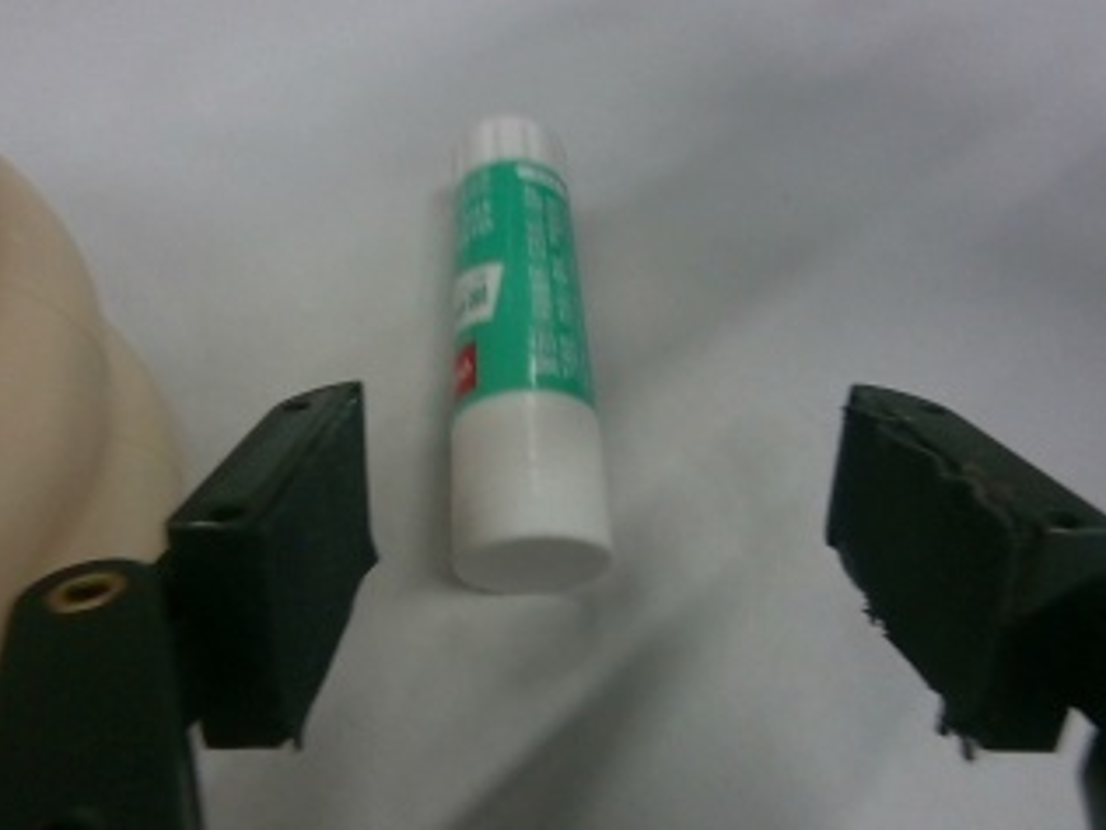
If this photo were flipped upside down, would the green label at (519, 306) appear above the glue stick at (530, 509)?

no

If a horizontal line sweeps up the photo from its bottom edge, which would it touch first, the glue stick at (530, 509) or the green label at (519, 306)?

the glue stick

